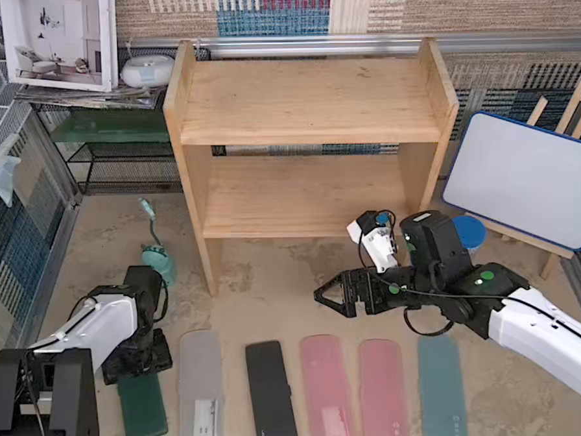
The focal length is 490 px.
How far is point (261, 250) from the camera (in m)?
1.114
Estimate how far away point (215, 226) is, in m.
0.882
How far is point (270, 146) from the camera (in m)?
1.189
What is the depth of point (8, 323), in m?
0.996
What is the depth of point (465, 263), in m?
0.629
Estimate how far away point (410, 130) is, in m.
0.708
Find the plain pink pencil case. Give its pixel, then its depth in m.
(382, 385), 0.910 m
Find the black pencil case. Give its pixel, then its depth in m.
(273, 409), 0.864 m
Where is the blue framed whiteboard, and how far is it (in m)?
(500, 163), 0.950 m
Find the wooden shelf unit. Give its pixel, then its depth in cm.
(264, 147), 119.3 cm
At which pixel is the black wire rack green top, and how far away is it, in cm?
(109, 152), 117.1 cm
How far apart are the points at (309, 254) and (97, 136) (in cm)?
50.1
